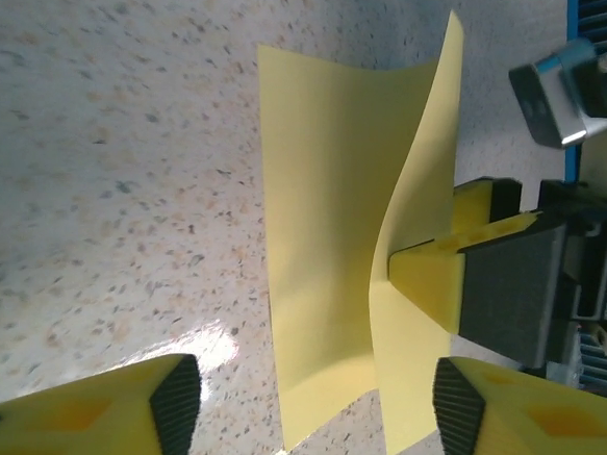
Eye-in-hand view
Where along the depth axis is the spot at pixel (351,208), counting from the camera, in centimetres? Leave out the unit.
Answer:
22.1
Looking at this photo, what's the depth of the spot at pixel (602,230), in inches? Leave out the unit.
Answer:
5.8
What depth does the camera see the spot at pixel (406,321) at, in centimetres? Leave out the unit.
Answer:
19.8
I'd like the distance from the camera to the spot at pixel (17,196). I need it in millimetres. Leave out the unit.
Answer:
116
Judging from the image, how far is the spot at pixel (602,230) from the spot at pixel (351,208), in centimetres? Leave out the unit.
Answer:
11.3
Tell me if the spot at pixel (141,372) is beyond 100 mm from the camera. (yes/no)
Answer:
No
